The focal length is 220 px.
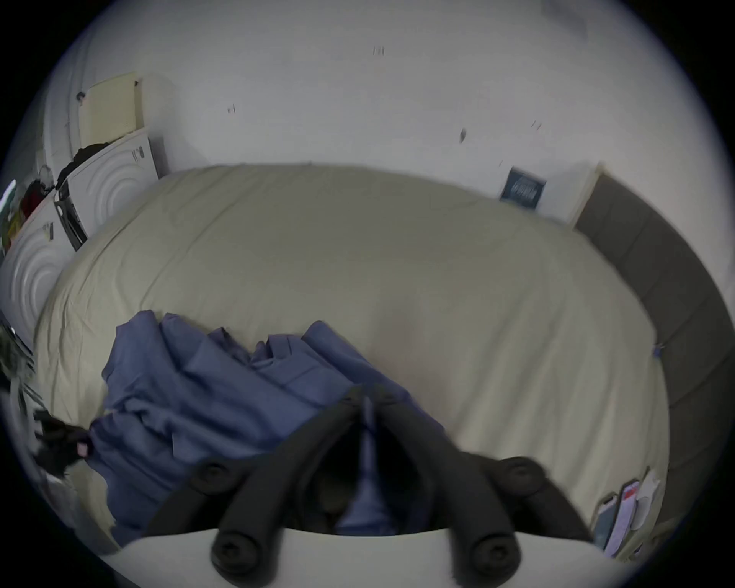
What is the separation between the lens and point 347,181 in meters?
0.48

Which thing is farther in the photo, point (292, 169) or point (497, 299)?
point (292, 169)

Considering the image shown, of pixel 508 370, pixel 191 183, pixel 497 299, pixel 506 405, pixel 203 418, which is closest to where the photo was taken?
pixel 203 418

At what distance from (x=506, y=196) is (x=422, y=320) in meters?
0.79

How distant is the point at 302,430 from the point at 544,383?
10.44 inches

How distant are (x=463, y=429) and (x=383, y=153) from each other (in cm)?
84.4

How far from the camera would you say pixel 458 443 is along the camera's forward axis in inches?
6.17

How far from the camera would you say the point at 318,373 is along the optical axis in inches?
7.15

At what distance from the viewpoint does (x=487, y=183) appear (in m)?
0.69

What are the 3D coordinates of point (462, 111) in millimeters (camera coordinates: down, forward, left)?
(-618, 519, -321)

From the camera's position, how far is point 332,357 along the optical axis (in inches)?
7.87

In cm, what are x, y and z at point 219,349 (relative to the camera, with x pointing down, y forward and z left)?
(5.8, 18.9, 15.6)

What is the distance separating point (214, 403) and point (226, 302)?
0.13m

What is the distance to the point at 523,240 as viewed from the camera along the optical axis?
0.36 m

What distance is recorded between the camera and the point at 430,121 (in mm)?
575

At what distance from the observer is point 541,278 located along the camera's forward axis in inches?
11.52

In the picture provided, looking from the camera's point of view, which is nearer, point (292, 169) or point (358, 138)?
point (292, 169)

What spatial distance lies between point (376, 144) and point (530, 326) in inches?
30.08

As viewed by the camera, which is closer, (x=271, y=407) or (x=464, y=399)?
(x=271, y=407)

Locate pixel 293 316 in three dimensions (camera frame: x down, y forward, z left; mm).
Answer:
(25, 236, 84)

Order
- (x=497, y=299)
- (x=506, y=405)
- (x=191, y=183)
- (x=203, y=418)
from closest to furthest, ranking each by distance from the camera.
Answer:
1. (x=203, y=418)
2. (x=506, y=405)
3. (x=497, y=299)
4. (x=191, y=183)

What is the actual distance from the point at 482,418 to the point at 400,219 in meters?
0.33

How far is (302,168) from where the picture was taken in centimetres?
54.7
